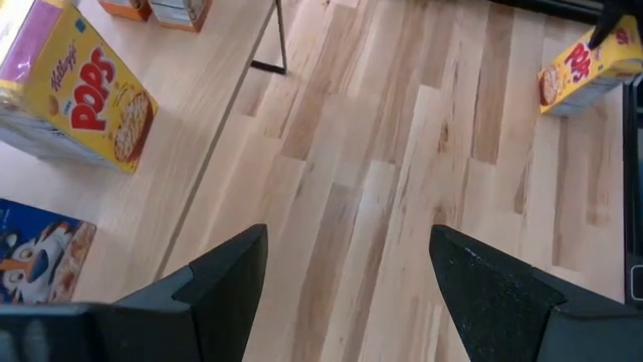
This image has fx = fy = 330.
**How far are the gripper fingertips from the blue cereal box at column 45, row 237? Use cm.**
23.4 centimeters.

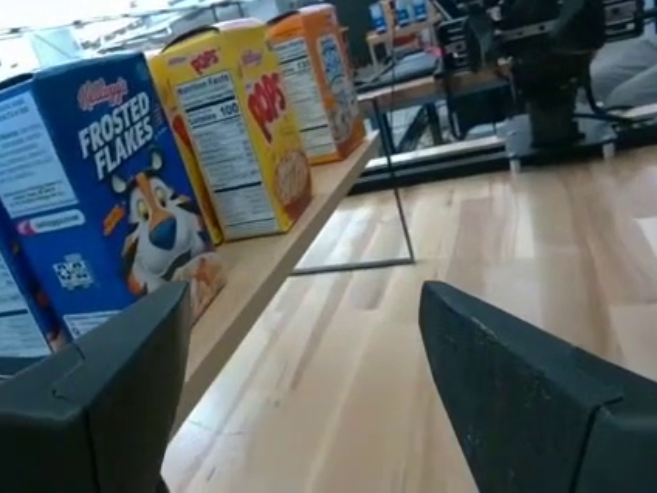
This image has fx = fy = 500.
**How far are the gripper fingertips from the orange box at column 302, row 34? Use cm.**
32.3 centimeters.

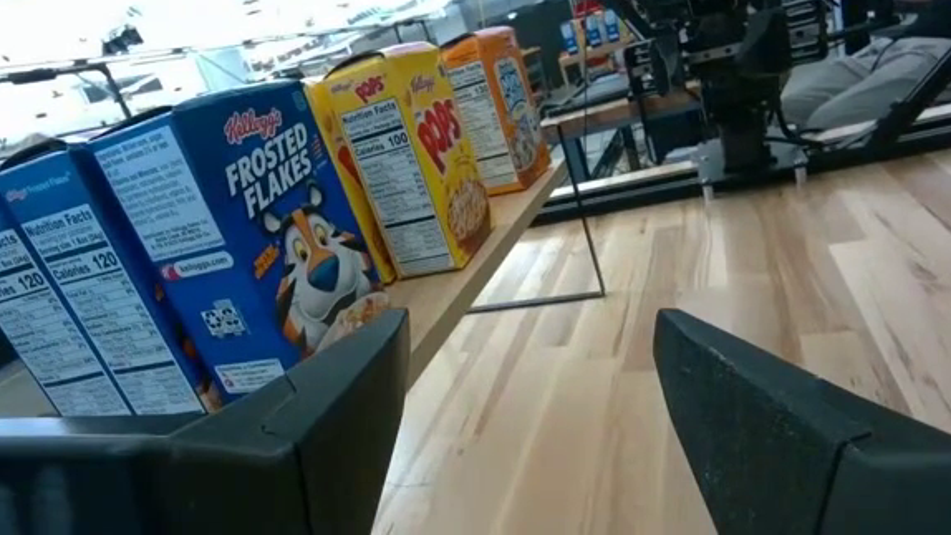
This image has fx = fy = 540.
**How far are the gripper fingertips from the yellow box at column 390, row 85? Use cm.**
19.8 centimeters.

